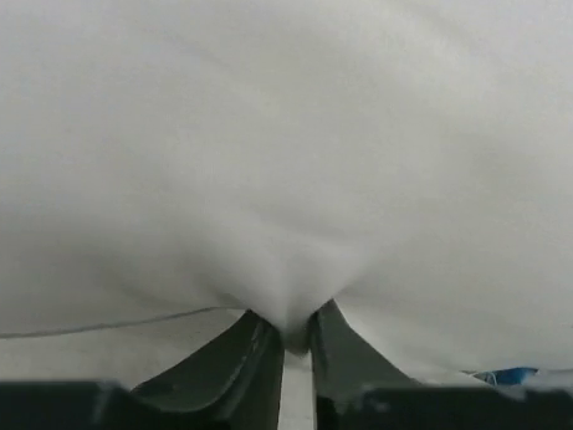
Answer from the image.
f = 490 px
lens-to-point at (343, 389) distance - 0.07 m
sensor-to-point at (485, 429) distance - 0.03 m
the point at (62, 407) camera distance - 0.03 m
